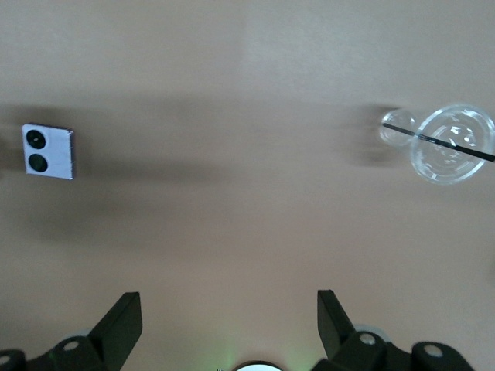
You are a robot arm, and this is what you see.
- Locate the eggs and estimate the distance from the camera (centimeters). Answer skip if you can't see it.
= skip
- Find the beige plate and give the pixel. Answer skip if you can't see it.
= skip
